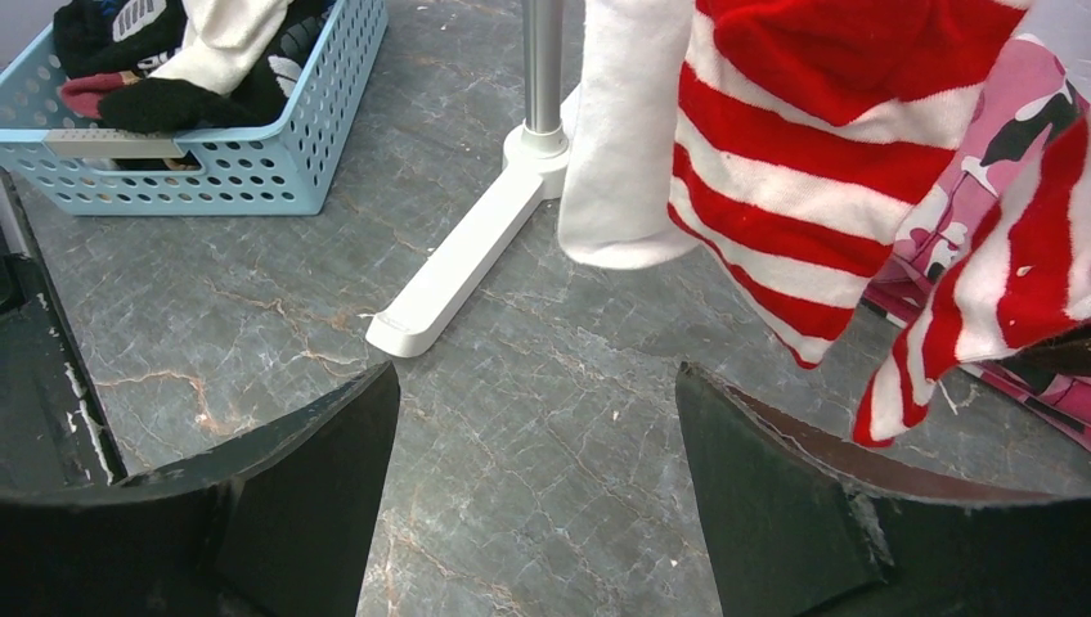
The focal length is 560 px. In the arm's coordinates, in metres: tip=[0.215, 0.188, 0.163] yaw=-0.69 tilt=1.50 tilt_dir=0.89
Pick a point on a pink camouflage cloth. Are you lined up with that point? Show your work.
Pink camouflage cloth: pixel (1015, 142)
Spot straight below the gripper: (547, 523)
Offset right in the picture ~ 0.312 m
Offset up in the picture ~ 0.232 m
Picture right, in the arm's axes = (cos(yaw), sin(yaw)) = (cos(-0.69), sin(-0.69)) = (0.771, -0.637)
Picture up, in the arm's axes = (-sin(yaw), cos(yaw)) = (0.637, 0.771)
Move = offset right * picture right + offset up * picture up = 0.312 * (0.771, -0.637) + 0.232 * (0.637, 0.771) = (0.388, -0.020) m
Target = tip + move = (0.215, 0.188) + (0.388, -0.020) = (0.603, 0.168) m
Distance to move = sqrt(0.388**2 + (-0.020)**2) = 0.389 m
Lined up (within 0.02 m)? 0.389 >= 0.02, so no
